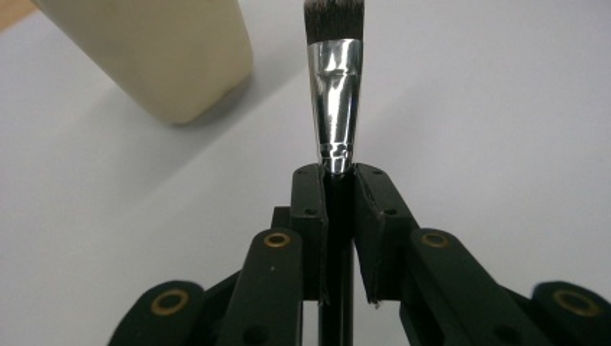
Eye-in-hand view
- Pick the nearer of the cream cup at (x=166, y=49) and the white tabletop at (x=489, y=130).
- The cream cup sits closer.
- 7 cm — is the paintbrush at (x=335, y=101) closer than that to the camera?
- no
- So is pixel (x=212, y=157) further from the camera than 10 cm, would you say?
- yes
